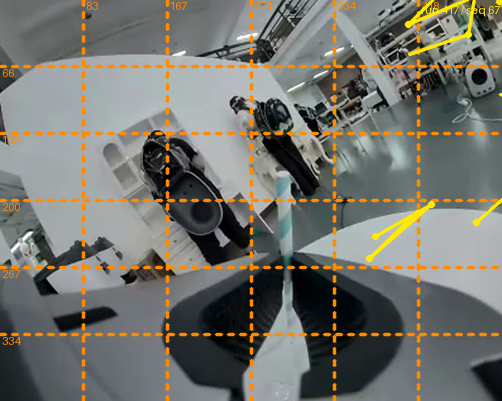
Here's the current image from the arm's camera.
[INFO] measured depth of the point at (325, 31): 353 cm
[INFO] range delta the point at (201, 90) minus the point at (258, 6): -286 cm
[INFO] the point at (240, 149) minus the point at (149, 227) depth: 60 cm
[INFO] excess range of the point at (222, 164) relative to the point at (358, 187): 81 cm
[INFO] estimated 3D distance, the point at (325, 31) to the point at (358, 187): 467 cm
